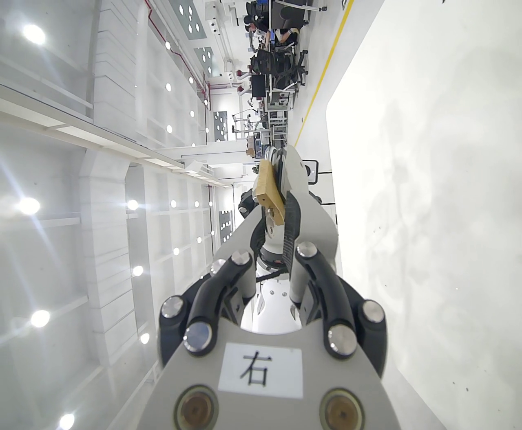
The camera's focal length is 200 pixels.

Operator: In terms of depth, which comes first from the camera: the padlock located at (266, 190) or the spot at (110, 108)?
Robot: the padlock located at (266, 190)
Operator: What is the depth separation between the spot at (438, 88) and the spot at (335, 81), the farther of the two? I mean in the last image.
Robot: 2.13 m
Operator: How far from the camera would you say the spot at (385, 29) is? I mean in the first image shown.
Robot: 0.27 m
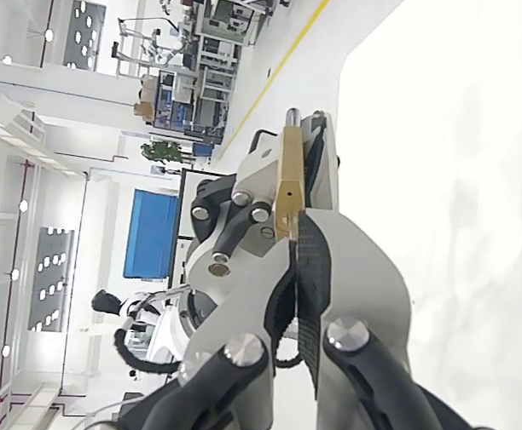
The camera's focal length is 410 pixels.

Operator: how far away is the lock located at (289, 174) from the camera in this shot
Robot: 0.16 m
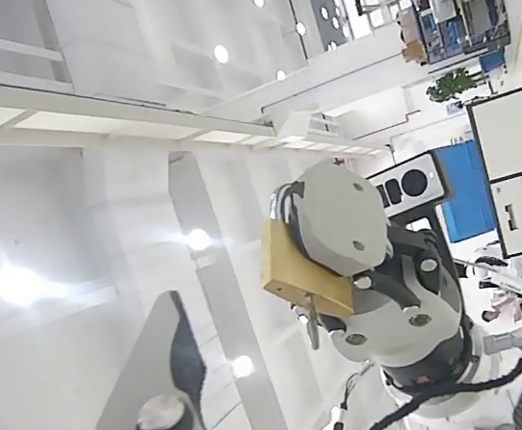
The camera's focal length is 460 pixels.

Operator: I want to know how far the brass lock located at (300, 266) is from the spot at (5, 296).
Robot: 3.44 m
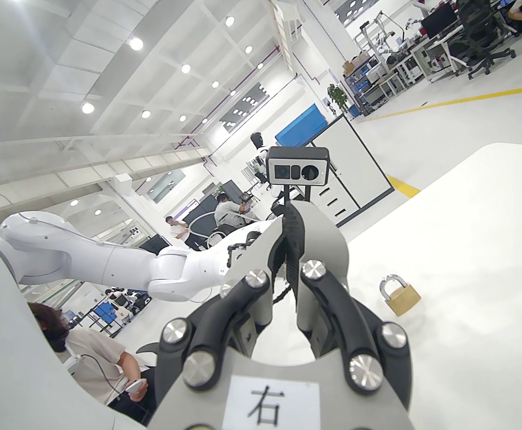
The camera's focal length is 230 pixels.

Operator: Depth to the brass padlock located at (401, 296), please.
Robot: 0.30 m
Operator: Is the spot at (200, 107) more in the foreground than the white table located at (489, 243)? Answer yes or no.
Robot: no
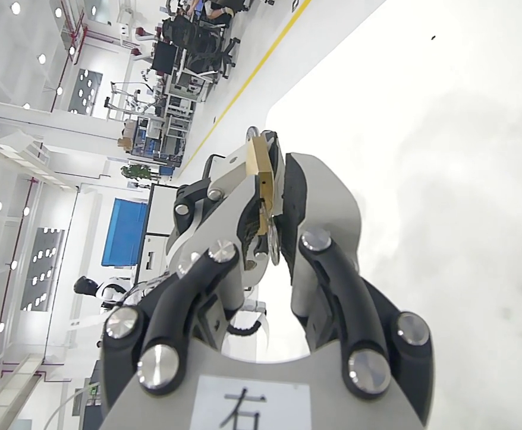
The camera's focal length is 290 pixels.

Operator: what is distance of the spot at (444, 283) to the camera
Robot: 0.25 m
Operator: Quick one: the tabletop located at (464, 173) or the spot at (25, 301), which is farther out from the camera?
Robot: the spot at (25, 301)
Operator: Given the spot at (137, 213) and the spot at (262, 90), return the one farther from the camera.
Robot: the spot at (262, 90)
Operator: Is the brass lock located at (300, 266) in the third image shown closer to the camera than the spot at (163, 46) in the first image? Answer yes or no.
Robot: yes
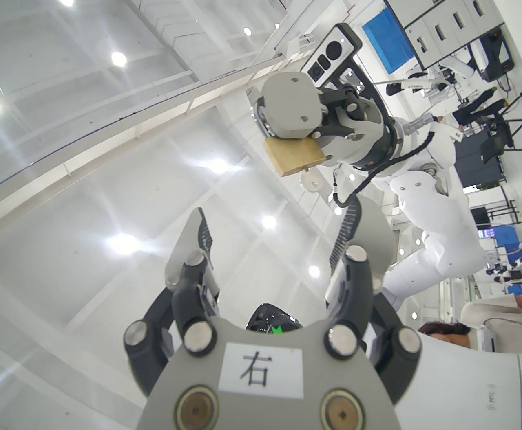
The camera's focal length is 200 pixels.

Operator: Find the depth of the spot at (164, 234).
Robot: 2.89 m
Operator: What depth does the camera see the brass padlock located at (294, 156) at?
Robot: 0.16 m
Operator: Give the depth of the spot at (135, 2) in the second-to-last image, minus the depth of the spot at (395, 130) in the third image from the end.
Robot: 1.61 m
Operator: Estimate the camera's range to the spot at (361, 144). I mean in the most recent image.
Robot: 0.20 m
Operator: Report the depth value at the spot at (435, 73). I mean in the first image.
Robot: 0.20 m
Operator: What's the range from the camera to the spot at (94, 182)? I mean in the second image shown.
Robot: 6.11 m
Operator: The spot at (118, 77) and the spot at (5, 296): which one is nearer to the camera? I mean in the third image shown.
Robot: the spot at (5, 296)
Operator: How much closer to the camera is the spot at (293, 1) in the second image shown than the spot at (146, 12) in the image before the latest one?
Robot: 1.47 m
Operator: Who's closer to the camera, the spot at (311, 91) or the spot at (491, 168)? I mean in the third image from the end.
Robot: the spot at (491, 168)
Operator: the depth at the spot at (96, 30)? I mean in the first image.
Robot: 2.88 m
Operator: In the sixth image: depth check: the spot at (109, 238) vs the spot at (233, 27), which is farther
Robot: the spot at (233, 27)
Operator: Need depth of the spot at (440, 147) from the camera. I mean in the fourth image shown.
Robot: 2.09 m
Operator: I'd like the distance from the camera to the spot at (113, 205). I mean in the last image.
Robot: 2.54 m
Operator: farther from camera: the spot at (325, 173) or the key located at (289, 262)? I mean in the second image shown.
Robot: the spot at (325, 173)
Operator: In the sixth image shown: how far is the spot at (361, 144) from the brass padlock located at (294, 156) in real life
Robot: 0.09 m
